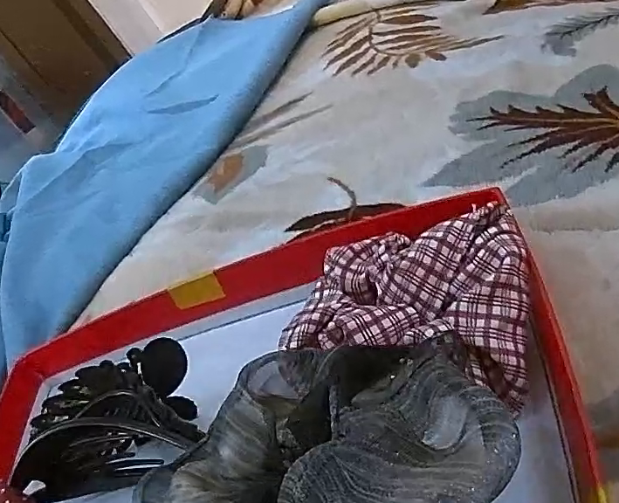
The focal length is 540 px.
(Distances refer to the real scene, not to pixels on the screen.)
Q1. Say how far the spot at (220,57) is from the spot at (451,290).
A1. 47.2 centimetres

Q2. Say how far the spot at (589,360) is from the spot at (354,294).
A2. 7.9 centimetres

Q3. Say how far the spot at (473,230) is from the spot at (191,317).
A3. 13.9 centimetres

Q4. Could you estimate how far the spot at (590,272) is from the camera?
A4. 17.6 centimetres

